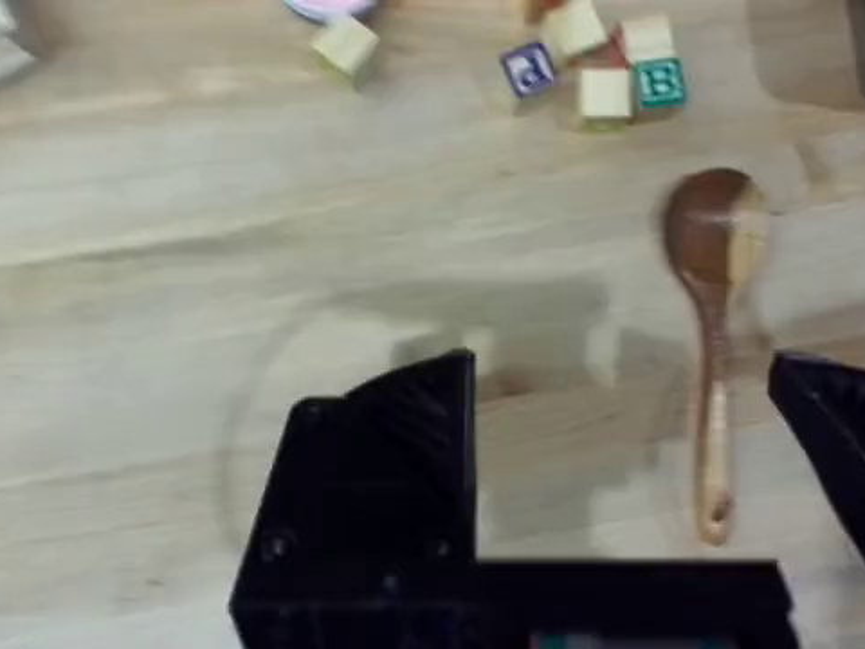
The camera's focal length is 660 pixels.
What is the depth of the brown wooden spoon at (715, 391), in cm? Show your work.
True size ≈ 23.8 cm
Edges: (715, 170), (715, 543)
Size in pixels = 543 - 170 = 373 px
Distance = focal length × true size / size in pixels = 660 × 23.8 / 373 = 42.1 cm
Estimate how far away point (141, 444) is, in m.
0.413
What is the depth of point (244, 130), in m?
0.430
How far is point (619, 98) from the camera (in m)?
0.411
